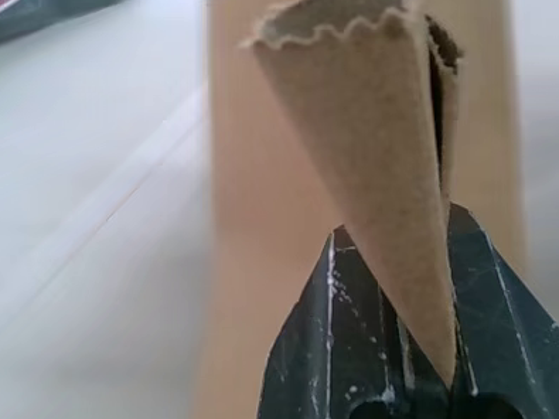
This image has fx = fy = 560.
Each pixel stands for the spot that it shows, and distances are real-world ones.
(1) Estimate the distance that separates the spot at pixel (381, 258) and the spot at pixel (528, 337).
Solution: The segment joining the spot at pixel (381, 258) and the spot at pixel (528, 337) has a length of 19 mm.
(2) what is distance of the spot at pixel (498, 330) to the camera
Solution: The photo places the spot at pixel (498, 330) at a depth of 60 mm.
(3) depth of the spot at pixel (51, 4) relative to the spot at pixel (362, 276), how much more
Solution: From the camera, the spot at pixel (51, 4) is more distant than the spot at pixel (362, 276) by 487 mm.
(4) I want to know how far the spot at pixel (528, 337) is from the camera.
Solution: From the viewpoint of this photo, the spot at pixel (528, 337) is 60 mm away.
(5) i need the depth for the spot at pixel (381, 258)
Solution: The photo places the spot at pixel (381, 258) at a depth of 60 mm.
